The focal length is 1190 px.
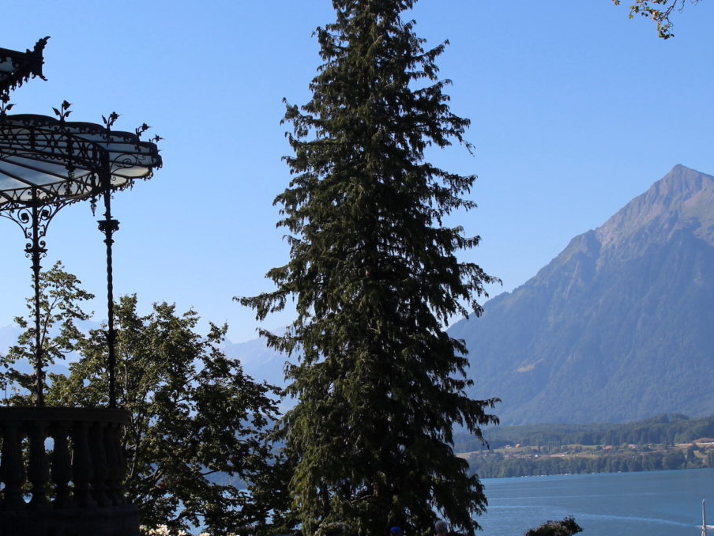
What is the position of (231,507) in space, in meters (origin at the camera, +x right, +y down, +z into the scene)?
(-3.26, 6.19, 30.76)

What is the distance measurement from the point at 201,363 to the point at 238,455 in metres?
3.11

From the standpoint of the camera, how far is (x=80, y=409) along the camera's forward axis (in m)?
11.6

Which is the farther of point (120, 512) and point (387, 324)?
point (387, 324)

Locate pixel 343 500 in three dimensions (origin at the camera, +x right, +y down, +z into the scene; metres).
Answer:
(-0.33, 5.49, 28.14)

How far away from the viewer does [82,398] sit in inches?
1245

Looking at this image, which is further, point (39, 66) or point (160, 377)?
point (160, 377)

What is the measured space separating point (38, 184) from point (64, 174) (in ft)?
2.36

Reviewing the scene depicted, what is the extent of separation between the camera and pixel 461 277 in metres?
30.6

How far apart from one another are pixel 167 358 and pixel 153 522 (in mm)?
4363

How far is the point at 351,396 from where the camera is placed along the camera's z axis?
27.8 metres

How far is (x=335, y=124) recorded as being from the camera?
2948cm

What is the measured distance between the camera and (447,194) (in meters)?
30.5

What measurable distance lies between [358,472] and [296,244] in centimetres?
608

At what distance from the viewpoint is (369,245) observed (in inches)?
1154

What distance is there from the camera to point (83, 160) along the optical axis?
14328mm

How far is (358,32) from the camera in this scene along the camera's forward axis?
30.4 meters

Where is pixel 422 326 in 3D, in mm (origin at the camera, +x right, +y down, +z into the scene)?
(1605, 1417, 29203)

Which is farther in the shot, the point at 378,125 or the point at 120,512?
the point at 378,125

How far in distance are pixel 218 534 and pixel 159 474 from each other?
2.92 metres

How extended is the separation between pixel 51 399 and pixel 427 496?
10.9 meters
